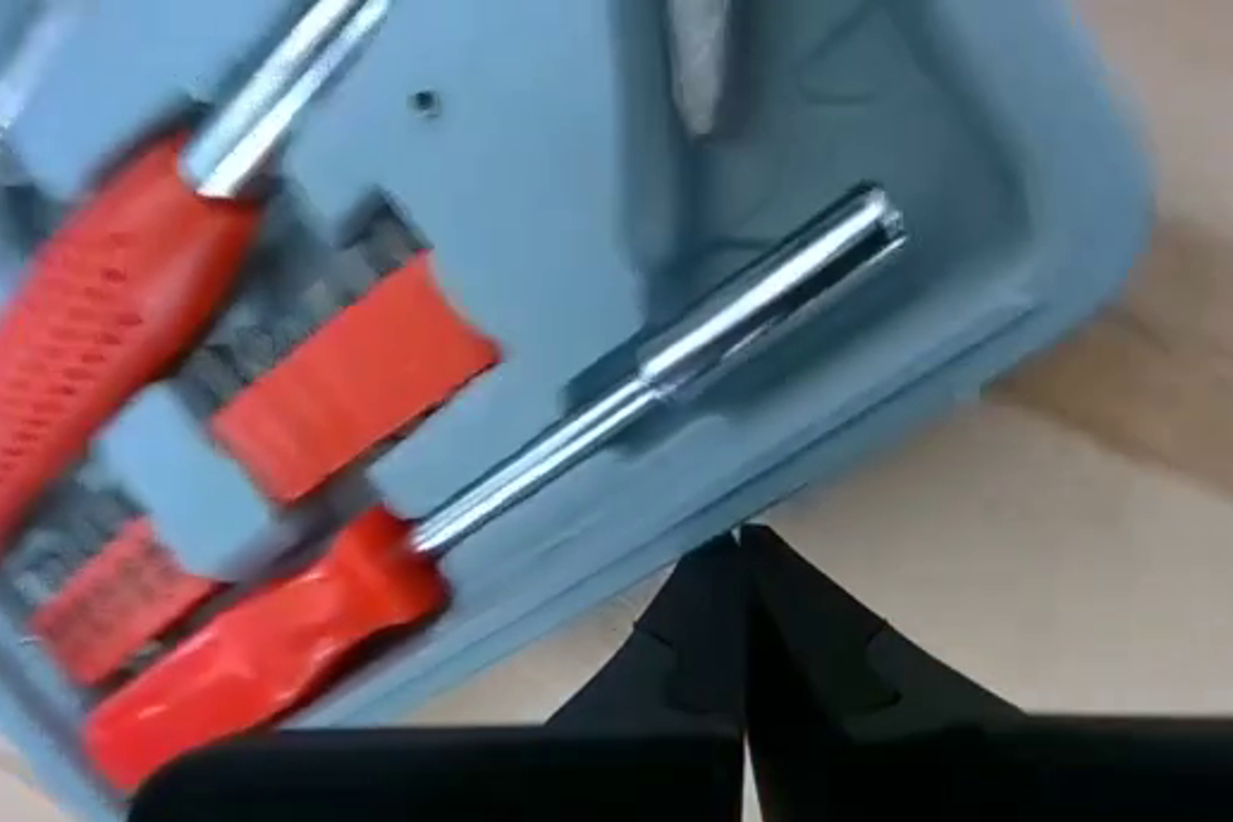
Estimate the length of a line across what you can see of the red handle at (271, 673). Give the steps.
Real size ≈ 2.0 cm
Edge pixels: (226, 610), (297, 709)
Size in the image = sqrt((297 - 226)^2 + (709 - 610)^2) = 122 px
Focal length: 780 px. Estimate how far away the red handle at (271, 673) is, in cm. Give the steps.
Depth = focal length * real size / size in the image = 780 * 2.0 / 122 = 12.8 cm
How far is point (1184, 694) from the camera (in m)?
0.110
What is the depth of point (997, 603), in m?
0.114
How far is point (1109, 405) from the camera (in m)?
0.102
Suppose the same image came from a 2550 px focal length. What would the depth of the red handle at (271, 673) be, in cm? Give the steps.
Depth = focal length * real size / size in the image = 2550 * 2.0 / 122 = 41.8 cm
